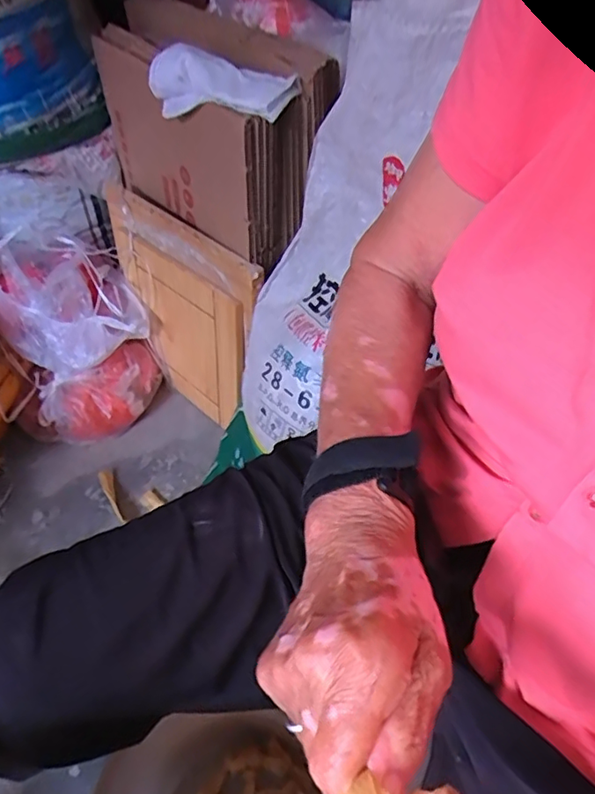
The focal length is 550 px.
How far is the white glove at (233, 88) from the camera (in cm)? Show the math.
Edges: (148, 79), (301, 85)
True span ≈ 20.0 cm
Apparent span = √((301 − 148)² + (85 − 79)²) = 153 px
Depth = focal length × true span ÷ apparent span = 550 × 20.0 ÷ 153 = 71.9 cm
